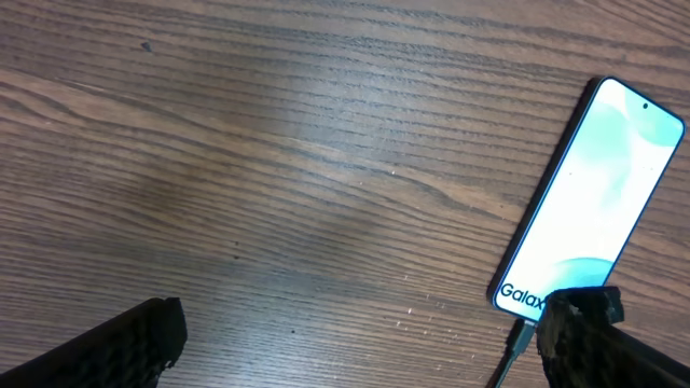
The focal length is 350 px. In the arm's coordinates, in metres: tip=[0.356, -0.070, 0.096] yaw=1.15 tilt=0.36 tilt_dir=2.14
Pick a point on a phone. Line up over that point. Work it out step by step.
Phone: at (623, 134)
Going straight down, the gripper lands at: (306, 226)
Error right in the picture ≈ 0.195 m
Error up in the picture ≈ 0.053 m
Picture right, in the arm's axes = (cos(yaw), sin(yaw)) = (cos(1.15), sin(1.15)) = (0.408, 0.913)
Picture up, in the arm's axes = (-sin(yaw), cos(yaw)) = (-0.913, 0.408)
Move = error right × picture right + error up × picture up = 0.195 × (0.408, 0.913) + 0.053 × (-0.913, 0.408) = (0.031, 0.200) m
New position = tip + move = (0.356, -0.070) + (0.031, 0.200) = (0.387, 0.130) m
Length of the move = √(0.031² + 0.200²) = 0.202 m
Already lined up (within 0.02 m)? 0.202 ≥ 0.02, so no
